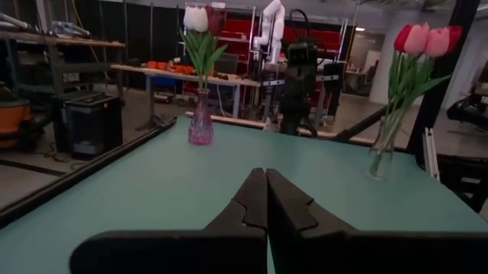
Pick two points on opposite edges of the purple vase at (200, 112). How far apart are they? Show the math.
Physical size ≈ 14.6 cm
Opposite edges: (200, 89), (200, 144)
Size in the image = 144 − 89 = 55 px
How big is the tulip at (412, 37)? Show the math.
Physical size ≈ 4.9 cm
Opposite edges: (399, 33), (426, 41)
Size in the image = √((426 − 399)² + (41 − 33)²) = 28 px
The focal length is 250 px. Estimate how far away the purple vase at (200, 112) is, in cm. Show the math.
Depth = focal length × physical size ÷ size in the image = 250 × 14.6 ÷ 55 = 66.4 cm
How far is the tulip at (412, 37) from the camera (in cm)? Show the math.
Depth = focal length × physical size ÷ size in the image = 250 × 4.9 ÷ 28 = 43.8 cm
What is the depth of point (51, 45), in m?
2.967
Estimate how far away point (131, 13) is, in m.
4.581
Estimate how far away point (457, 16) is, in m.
0.593
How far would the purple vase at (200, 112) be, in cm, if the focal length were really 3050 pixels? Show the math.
Depth = focal length × physical size ÷ size in the image = 3050 × 14.6 ÷ 55 = 809.6 cm
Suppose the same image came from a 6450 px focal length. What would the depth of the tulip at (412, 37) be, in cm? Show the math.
Depth = focal length × physical size ÷ size in the image = 6450 × 4.9 ÷ 28 = 1128.8 cm
